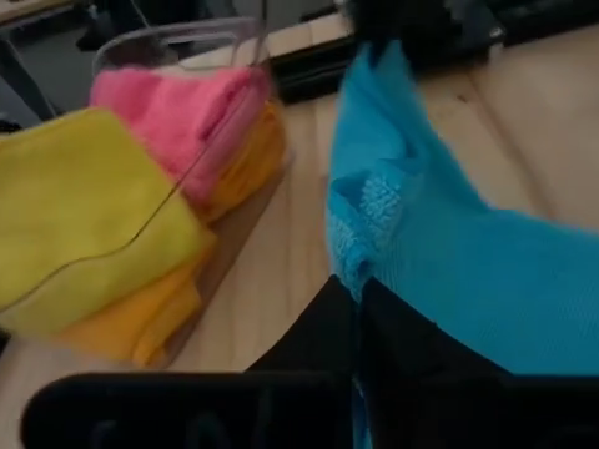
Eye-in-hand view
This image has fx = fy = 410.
(1) Is the surface at <504, 225> nearer the camera than the surface at <202, 200>, or is it the reverse?
Solution: The surface at <504, 225>.
(2) Please give distance of the surface at <504, 225> from the surface at <202, 200>.
Solution: Approximately 187 millimetres.
(3) Compared with the surface at <454, 206>, is the surface at <528, 346> farther from the camera? Write 1 for yes and 0 for no.
Solution: 0
(4) How far off is the surface at <529, 39> from whoever took this picture?
Solution: Approximately 344 millimetres.
(5) How far is the surface at <528, 346> to the surface at <454, 206>?
Solution: Approximately 90 millimetres.
(6) The surface at <217, 337> is how far from the camera?
Solution: Approximately 239 millimetres.
